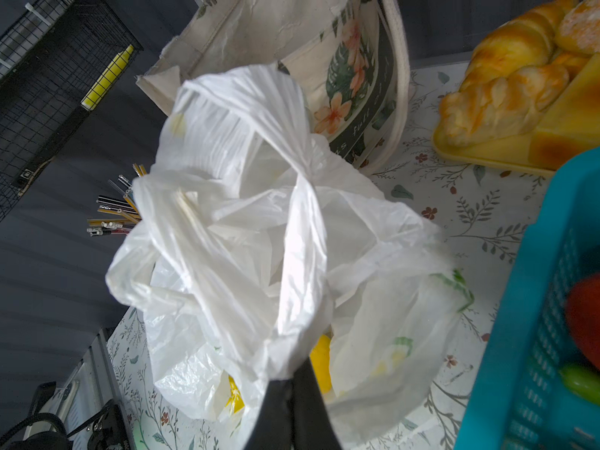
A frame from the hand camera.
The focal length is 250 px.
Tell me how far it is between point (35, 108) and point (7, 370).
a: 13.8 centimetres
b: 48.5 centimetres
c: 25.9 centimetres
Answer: b: 48.5 centimetres
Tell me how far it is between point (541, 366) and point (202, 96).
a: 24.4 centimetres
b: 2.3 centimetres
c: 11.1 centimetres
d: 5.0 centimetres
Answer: a: 24.4 centimetres
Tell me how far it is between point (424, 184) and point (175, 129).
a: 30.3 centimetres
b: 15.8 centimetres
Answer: a: 30.3 centimetres
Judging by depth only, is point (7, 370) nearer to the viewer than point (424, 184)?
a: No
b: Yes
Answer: a: No
